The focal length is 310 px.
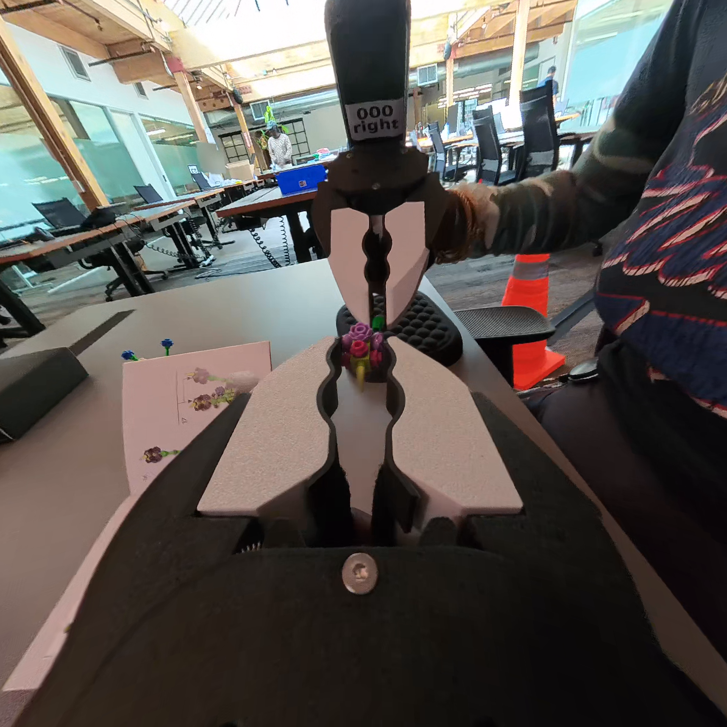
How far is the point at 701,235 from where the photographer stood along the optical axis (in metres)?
0.161

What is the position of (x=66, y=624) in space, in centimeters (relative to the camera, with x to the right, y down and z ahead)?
(-16.1, 14.2, 16.6)

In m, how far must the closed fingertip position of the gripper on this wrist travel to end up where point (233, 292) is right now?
0.546

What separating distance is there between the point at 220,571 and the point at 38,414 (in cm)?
44.9

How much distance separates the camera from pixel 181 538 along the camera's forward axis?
5.8 centimetres

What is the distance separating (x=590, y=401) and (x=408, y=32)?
0.264m

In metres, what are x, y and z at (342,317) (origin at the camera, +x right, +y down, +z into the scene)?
(-0.027, -0.058, 0.385)

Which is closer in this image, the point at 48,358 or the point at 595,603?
the point at 595,603

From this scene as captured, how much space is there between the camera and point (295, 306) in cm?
49.1

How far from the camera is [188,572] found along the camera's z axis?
5.3 centimetres

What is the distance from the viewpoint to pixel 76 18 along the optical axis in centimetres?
434.7

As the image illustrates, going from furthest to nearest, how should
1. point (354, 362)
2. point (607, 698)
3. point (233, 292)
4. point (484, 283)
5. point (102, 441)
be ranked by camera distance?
point (484, 283)
point (233, 292)
point (102, 441)
point (354, 362)
point (607, 698)

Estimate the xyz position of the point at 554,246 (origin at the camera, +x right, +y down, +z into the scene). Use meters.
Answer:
(0.204, -0.124, 0.325)

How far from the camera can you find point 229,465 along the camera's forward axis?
7.2cm

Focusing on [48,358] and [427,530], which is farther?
[48,358]

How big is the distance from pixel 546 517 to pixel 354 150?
25.7 centimetres

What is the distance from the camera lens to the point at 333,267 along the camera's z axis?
191mm

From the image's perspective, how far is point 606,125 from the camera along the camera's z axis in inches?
10.87

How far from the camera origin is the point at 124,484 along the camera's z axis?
242mm

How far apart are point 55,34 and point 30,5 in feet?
3.112

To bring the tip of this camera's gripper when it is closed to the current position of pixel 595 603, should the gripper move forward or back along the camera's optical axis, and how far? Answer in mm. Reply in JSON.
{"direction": "back", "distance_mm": 95}

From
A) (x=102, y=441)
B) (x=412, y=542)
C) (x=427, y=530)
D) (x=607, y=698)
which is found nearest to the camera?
(x=607, y=698)

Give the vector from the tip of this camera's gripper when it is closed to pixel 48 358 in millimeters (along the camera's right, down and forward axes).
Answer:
(-376, 3, 221)

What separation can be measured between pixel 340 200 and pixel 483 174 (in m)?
3.382

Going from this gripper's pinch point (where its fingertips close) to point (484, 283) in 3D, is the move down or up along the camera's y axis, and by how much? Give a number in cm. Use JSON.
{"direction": "up", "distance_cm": 53.5}

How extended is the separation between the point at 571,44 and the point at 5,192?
813.2 cm
